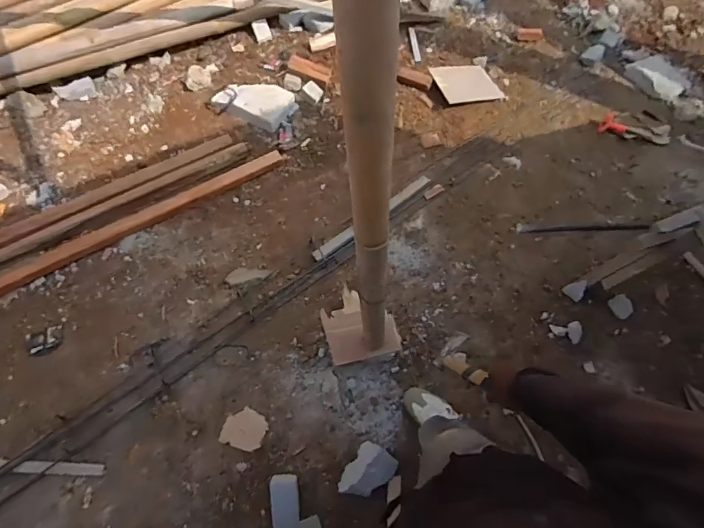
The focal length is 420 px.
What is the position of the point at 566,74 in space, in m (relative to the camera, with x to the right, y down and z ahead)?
(1.122, -0.992, 2.213)

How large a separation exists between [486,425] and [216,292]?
105.1cm

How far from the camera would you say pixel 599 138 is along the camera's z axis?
1.939 meters

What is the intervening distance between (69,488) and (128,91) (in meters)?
1.710

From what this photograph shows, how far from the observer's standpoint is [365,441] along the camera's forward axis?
133.4 centimetres

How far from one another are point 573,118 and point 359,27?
6.243 feet

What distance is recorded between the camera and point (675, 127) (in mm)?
2003

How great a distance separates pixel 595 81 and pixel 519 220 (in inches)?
42.54

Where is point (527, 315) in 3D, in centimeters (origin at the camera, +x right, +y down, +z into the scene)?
(63.5, 18.7, 152.8)

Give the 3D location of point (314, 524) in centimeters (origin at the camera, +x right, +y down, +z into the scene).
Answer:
(-10.5, 73.8, 119.6)

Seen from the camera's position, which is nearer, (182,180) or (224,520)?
(224,520)

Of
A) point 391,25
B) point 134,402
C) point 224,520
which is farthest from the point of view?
point 134,402

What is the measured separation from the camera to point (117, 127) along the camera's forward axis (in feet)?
6.391

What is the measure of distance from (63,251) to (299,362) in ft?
3.613

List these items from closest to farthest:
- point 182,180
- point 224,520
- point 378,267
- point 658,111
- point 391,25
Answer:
point 391,25 < point 378,267 < point 224,520 < point 182,180 < point 658,111

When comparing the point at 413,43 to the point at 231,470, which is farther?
the point at 413,43

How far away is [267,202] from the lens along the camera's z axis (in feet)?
5.889

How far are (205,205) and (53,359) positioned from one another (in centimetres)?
79.1

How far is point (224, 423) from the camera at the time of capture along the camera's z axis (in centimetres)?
139.6

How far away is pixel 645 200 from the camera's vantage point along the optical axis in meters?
1.753

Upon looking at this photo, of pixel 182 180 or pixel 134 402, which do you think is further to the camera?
pixel 182 180

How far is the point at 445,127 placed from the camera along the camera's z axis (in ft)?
6.426

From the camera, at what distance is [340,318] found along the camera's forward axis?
145.5cm
